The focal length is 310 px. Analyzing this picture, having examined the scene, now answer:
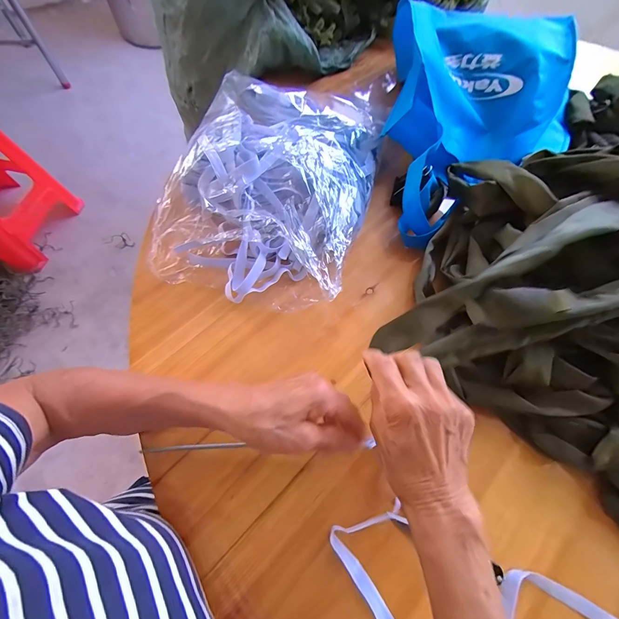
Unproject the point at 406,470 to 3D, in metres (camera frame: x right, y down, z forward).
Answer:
(0.067, 0.112, 0.213)

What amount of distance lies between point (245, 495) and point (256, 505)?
0.52 inches

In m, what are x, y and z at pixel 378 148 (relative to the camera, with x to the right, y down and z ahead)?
(0.097, -0.227, 0.430)

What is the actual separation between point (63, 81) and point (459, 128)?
225.0 cm

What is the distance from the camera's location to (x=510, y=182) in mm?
346

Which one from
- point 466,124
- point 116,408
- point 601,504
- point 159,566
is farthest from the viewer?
point 466,124

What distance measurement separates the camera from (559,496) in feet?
0.99

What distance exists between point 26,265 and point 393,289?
1477 mm

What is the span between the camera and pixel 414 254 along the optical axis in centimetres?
40.8

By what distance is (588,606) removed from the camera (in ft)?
0.87

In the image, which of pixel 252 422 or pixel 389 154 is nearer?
pixel 252 422

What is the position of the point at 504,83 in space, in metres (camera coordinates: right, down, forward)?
(0.293, -0.340, 0.460)

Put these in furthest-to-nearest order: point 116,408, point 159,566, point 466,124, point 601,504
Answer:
1. point 466,124
2. point 601,504
3. point 116,408
4. point 159,566

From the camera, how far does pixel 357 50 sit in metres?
0.57

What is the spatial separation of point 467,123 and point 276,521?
56.8 cm

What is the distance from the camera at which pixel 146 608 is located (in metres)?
0.19

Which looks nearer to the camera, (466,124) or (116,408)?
(116,408)

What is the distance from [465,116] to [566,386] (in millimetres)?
390

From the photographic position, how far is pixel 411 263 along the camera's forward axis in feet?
1.33

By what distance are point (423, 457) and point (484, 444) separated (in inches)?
6.12

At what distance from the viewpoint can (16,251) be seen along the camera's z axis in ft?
3.81

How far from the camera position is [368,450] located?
303 millimetres
